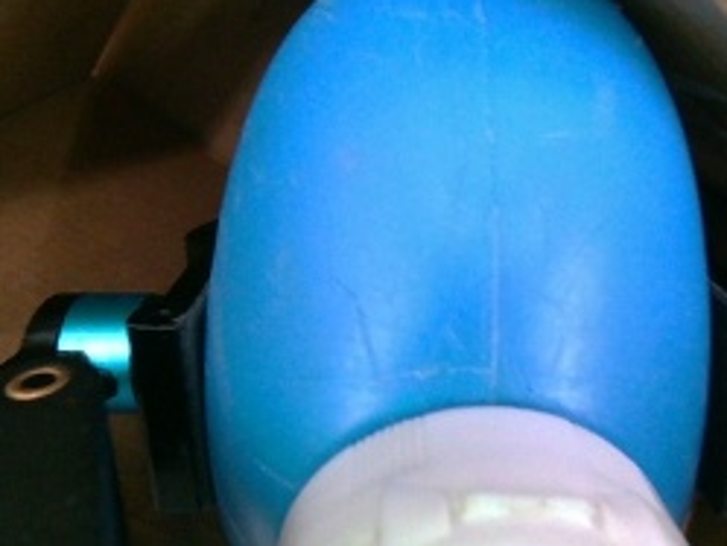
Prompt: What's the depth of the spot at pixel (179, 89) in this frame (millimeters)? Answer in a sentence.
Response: Along the camera's viewing axis, the spot at pixel (179, 89) is 210 millimeters out.

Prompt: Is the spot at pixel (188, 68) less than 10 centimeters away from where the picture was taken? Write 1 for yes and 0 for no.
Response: 0

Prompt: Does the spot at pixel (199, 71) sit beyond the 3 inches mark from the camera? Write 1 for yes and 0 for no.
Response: 1

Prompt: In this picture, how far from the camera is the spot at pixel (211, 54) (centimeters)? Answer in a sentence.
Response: The depth of the spot at pixel (211, 54) is 20.6 centimeters.

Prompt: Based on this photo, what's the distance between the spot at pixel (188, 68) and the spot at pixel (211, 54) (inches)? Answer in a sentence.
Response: As the crow flies, the spot at pixel (188, 68) to the spot at pixel (211, 54) is 0.4 inches.

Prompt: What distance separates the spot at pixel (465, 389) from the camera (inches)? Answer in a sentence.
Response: The spot at pixel (465, 389) lies at roughly 2.5 inches from the camera.

